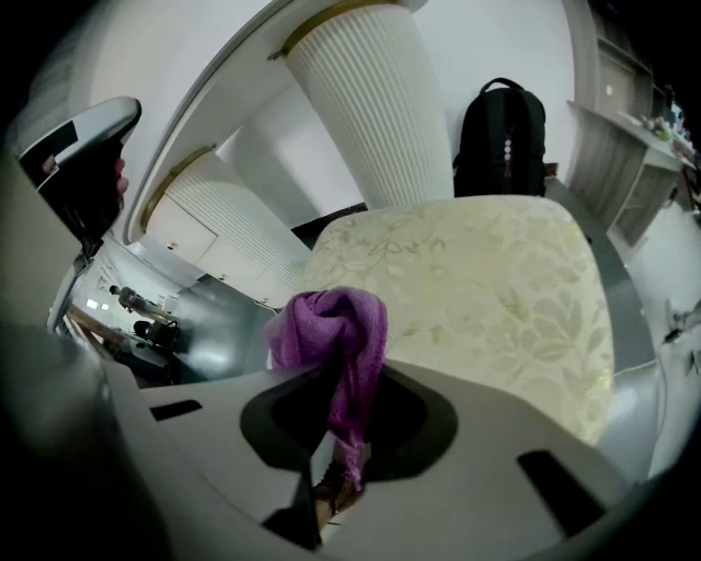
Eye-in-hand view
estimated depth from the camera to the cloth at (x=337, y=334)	10 centimeters
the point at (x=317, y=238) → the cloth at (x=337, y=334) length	97 centimeters
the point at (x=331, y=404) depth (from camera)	9 centimeters
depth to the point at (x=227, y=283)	58 centimeters
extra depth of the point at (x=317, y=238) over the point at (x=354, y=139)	72 centimeters
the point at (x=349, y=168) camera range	37 centimeters
